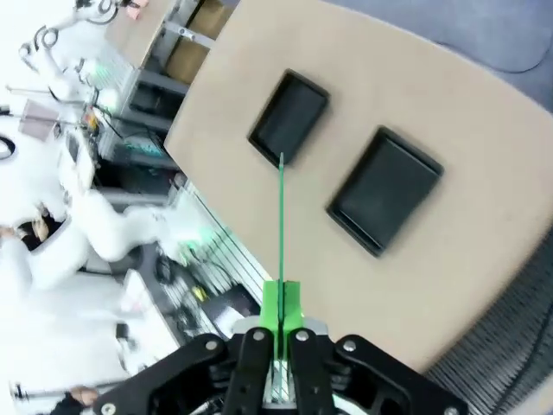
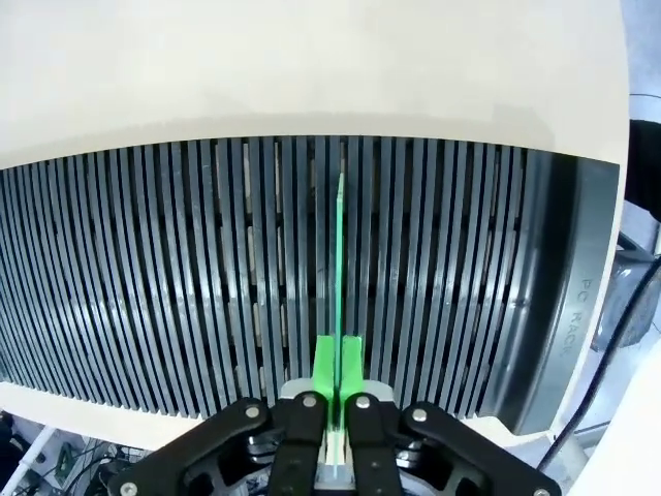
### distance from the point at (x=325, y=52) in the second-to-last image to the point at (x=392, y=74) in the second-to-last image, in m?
~0.171 meters

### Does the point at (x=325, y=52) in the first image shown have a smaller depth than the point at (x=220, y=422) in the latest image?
No

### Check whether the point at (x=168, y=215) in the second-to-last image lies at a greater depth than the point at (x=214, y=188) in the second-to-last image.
Yes

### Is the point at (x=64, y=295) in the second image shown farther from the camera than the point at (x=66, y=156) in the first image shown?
No

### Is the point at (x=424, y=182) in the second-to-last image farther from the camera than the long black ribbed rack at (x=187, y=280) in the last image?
Yes

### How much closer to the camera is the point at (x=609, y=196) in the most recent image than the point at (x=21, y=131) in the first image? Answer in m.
1.993 meters

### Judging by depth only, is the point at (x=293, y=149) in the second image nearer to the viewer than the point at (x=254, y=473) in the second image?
No

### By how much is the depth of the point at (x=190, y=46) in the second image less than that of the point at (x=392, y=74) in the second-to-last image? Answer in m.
0.346 meters

